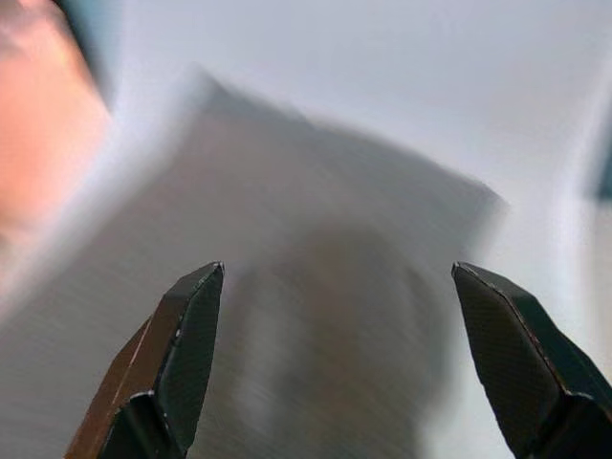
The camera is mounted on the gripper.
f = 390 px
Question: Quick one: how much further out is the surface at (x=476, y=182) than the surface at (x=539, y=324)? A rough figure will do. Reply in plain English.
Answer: About 192 mm.

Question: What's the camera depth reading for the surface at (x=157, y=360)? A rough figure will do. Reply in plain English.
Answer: Roughly 73 mm.

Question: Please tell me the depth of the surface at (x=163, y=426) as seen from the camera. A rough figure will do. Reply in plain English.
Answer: Depth: 71 mm.

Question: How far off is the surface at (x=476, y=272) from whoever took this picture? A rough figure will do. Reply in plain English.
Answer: The camera is 103 mm from the surface at (x=476, y=272).

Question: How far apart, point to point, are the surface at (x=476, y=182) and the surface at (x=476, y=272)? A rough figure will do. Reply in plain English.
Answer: About 188 mm, straight-line.

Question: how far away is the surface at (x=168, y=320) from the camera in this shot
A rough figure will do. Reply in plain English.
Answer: Around 81 mm.

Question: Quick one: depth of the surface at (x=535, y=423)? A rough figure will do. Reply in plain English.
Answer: I'd say 73 mm.

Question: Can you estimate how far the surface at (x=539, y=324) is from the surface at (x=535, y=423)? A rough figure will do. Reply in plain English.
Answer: Roughly 19 mm.

